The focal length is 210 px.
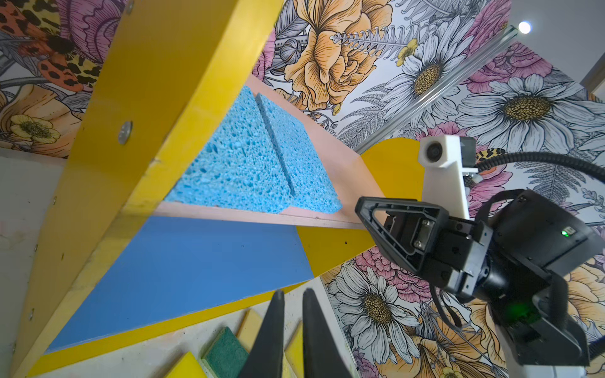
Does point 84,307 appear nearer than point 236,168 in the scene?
No

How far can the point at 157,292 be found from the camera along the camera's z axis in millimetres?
300

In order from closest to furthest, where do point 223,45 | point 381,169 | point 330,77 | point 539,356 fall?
point 223,45 → point 539,356 → point 381,169 → point 330,77

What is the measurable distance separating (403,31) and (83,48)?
0.658m

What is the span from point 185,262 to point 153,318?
0.084 metres

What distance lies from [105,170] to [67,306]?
98mm

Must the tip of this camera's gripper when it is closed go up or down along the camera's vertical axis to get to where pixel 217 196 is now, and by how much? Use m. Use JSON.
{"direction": "up", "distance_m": 0.044}

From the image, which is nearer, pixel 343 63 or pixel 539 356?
pixel 539 356

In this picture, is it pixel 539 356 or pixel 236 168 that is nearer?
pixel 236 168

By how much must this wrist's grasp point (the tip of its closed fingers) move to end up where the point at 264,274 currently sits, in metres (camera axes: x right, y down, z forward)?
(-0.065, 0.137, 0.367)

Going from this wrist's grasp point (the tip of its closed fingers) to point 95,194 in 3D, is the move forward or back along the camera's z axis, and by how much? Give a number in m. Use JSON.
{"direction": "forward", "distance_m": 0.028}

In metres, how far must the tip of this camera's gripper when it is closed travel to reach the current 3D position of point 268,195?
0.059

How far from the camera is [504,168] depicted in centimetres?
63.8

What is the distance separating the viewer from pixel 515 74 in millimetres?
653

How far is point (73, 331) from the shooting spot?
227 millimetres

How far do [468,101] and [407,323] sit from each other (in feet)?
2.412

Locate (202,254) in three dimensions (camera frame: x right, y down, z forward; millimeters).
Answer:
(-165, 121, 379)

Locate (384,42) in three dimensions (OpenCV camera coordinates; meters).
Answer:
(0.229, -0.333, 0.541)

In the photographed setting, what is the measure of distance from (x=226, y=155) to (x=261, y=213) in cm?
4.3

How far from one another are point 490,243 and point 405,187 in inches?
10.05

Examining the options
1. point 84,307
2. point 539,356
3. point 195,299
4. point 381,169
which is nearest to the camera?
point 539,356

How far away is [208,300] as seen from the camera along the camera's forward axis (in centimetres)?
34.6

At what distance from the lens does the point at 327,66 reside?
53.0 centimetres

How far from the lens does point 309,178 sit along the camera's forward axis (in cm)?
19.3

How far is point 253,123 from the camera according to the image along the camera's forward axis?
16.6 centimetres

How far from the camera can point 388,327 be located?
0.759m

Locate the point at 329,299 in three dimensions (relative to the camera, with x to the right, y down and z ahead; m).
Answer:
(0.147, 0.465, 0.898)
